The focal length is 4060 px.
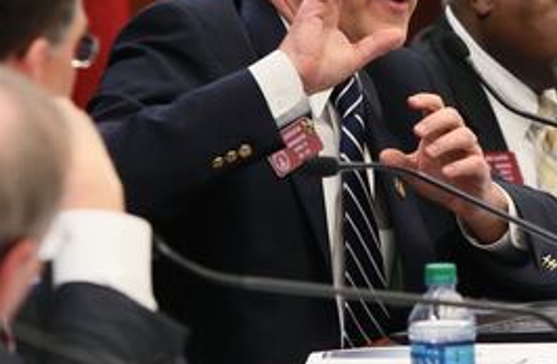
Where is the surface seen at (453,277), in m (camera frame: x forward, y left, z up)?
(4.91, -0.21, -0.12)

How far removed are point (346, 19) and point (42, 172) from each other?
3.29m

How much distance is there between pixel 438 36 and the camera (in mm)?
8050

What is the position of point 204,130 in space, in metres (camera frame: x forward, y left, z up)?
(5.54, 0.10, 0.07)

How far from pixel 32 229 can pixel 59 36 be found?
892 millimetres

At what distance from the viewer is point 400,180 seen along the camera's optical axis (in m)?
6.05

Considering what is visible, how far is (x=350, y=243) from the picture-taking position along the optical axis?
598 centimetres

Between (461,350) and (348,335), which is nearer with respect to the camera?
(461,350)

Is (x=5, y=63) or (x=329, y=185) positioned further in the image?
(x=329, y=185)

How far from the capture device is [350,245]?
598cm

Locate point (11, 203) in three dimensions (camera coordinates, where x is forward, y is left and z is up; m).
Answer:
(2.84, 0.19, -0.02)

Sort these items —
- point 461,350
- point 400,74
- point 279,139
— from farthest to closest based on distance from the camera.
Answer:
point 400,74
point 279,139
point 461,350

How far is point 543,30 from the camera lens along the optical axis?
26.4 ft

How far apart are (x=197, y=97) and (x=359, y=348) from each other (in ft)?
1.35

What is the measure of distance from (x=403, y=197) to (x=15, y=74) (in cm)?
302

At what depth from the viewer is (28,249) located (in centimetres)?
285

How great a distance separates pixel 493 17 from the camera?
815cm

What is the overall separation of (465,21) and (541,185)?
546mm

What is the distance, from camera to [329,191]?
6038 millimetres

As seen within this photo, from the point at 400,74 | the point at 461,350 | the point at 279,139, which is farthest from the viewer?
the point at 400,74

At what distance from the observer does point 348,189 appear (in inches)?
237

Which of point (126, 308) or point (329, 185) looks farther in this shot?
point (329, 185)

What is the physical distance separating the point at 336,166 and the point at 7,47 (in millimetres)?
1267
